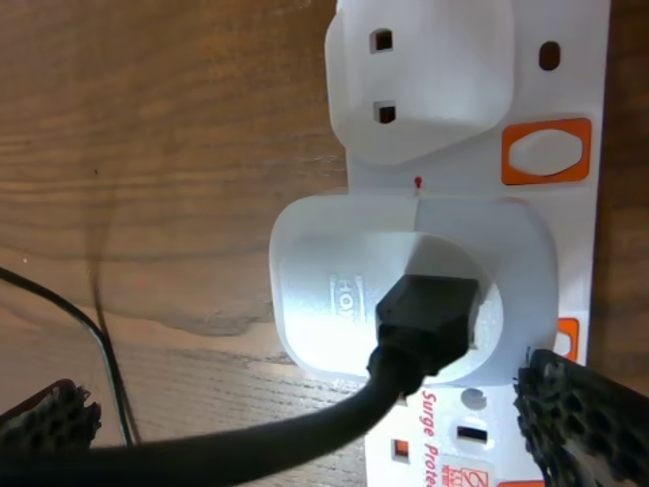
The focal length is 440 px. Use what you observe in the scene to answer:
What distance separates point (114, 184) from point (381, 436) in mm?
159

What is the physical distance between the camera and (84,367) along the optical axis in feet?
0.79

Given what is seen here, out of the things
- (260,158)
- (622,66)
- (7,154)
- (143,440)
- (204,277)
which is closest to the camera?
(622,66)

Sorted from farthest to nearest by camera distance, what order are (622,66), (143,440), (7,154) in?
(143,440)
(7,154)
(622,66)

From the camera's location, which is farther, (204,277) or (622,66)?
(204,277)

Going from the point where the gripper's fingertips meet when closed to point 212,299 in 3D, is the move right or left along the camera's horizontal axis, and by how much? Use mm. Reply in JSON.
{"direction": "left", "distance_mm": 43}

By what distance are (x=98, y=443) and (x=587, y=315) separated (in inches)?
10.41

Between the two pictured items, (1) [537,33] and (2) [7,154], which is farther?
(2) [7,154]

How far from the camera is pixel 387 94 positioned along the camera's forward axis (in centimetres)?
12.1

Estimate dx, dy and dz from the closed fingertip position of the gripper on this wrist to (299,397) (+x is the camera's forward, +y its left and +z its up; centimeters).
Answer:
(10.0, 0.3, -3.4)

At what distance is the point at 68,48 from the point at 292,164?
0.398ft

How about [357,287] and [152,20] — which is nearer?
[357,287]

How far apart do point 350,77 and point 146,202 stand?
11.9cm

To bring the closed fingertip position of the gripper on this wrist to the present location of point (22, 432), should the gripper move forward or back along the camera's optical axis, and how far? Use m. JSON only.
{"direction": "back", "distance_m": 0.025}

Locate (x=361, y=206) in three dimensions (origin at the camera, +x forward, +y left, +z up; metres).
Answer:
(0.106, -0.009, 0.009)

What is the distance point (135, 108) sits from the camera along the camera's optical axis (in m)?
0.18

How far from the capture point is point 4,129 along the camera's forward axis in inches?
8.49

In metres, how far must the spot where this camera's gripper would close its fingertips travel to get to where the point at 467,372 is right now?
0.04

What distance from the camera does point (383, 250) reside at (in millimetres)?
101

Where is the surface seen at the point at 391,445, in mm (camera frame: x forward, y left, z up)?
(153, -23, -69)

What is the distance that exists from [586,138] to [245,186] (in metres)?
0.12

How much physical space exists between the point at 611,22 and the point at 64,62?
21.0 centimetres

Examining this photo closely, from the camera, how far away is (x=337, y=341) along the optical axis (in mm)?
112

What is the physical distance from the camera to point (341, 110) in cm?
12.5

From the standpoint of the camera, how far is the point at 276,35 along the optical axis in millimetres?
157

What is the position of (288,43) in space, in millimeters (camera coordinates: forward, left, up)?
(156, 13, 72)

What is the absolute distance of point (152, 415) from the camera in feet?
0.76
